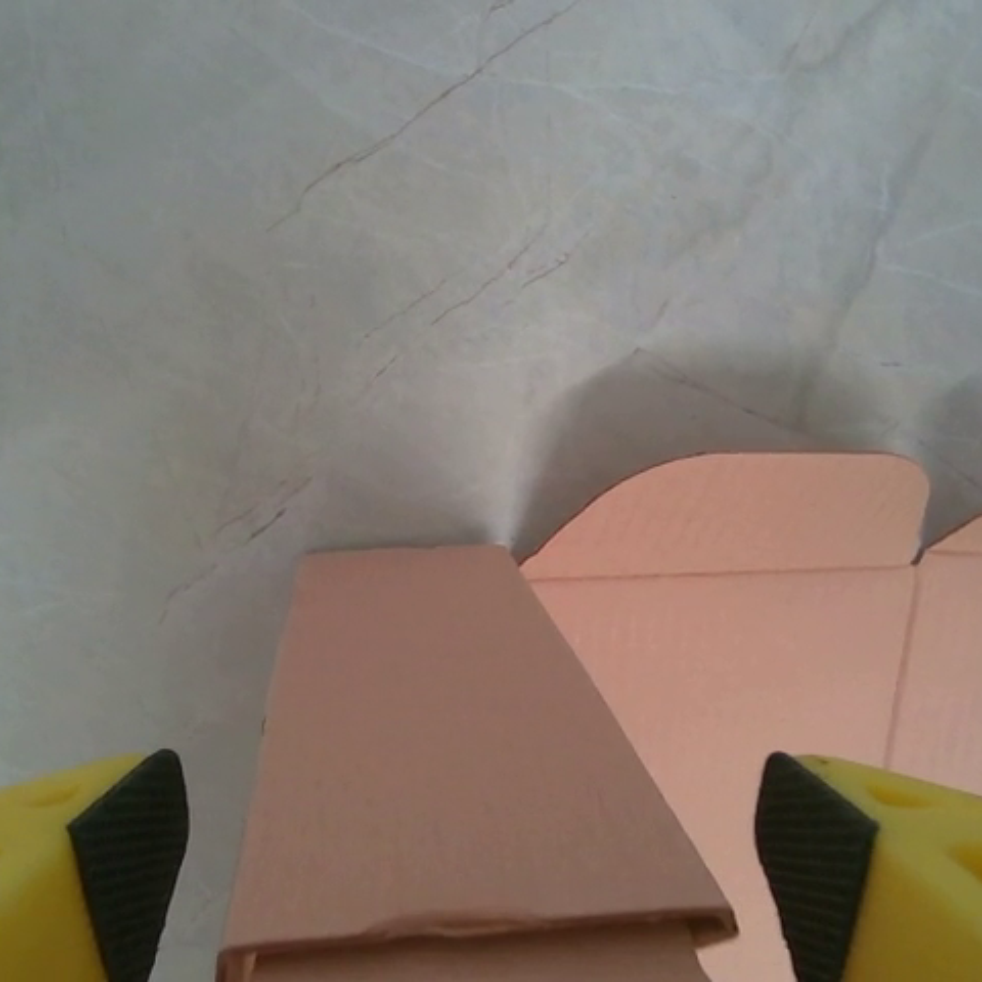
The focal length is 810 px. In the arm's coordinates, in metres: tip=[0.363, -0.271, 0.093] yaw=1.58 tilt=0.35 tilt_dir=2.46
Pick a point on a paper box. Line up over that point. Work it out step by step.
Paper box: at (747, 602)
Going straight down, the gripper lands at: (471, 797)
Gap right in the image ≈ 0.081 m
Gap up in the image ≈ -0.006 m, ignoring height (the point only appears above the landing spot because of the viewpoint)
Image right, in the arm's axes = (cos(yaw), sin(yaw)) = (cos(1.58), sin(1.58)) = (-0.009, 1.000)
Image up, in the arm's axes = (-sin(yaw), cos(yaw)) = (-1.000, -0.009)
Move = gap right · image right + gap up · image up = 0.081 · (-0.009, 1.000) + (-0.006) · (-1.000, -0.009) = (0.005, 0.081) m
Goal = tip + move = (0.363, -0.271) + (0.005, 0.081) = (0.368, -0.190) m
Length of the move = √(0.005² + 0.081²) = 0.081 m
Already lined up (within 0.02 m)? 0.081 ≥ 0.02, so no
